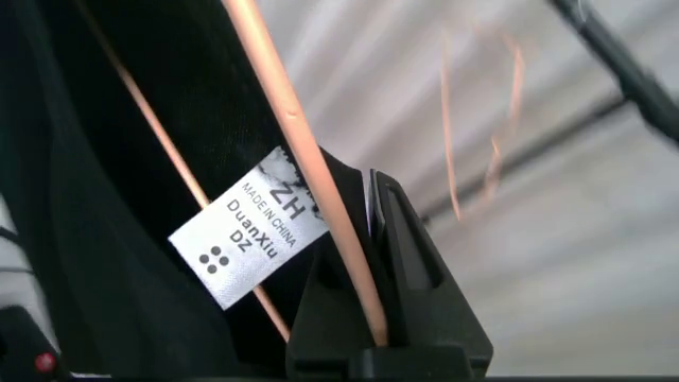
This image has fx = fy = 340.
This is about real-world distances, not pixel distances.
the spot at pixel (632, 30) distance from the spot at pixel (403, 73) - 22.4 inches
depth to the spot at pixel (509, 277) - 44.7 inches
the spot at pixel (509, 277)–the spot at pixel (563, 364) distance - 13.3 inches
